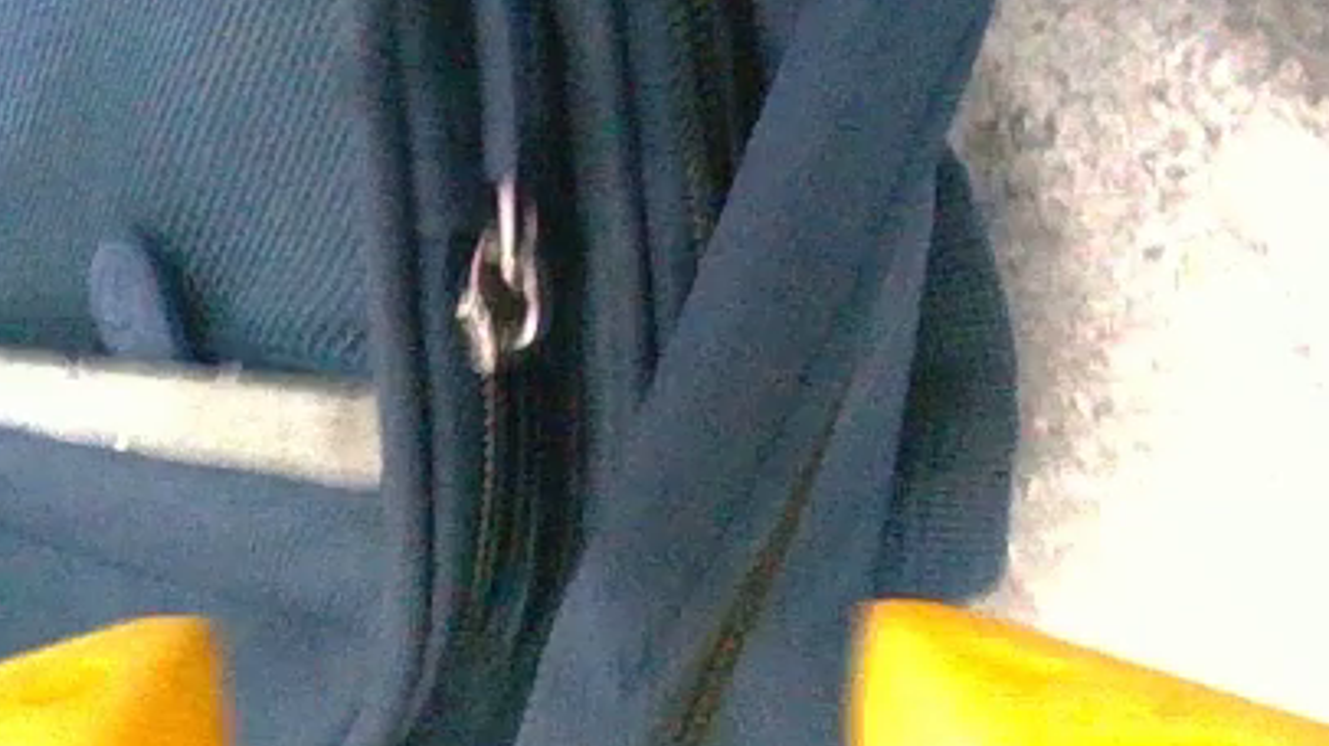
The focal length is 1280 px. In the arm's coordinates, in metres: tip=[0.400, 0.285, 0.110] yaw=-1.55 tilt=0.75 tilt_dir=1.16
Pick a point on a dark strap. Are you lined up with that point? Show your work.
Dark strap: at (852, 224)
Going straight down, the gripper lands at: (672, 588)
Gap right in the picture ~ 0.009 m
Gap up in the picture ~ 0.029 m
Picture right, in the arm's axes = (cos(yaw), sin(yaw)) = (cos(-1.55), sin(-1.55)) = (0.021, -1.000)
Picture up, in the arm's axes = (-sin(yaw), cos(yaw)) = (1.000, 0.021)
Move = gap right * picture right + gap up * picture up = 0.009 * (0.021, -1.000) + 0.029 * (1.000, 0.021) = (0.029, -0.008) m
Goal = tip + move = (0.400, 0.285) + (0.029, -0.008) = (0.429, 0.277) m
Length of the move = sqrt(0.029**2 + (-0.008)**2) = 0.030 m
Lined up (within 0.02 m)? 0.030 >= 0.02, so no
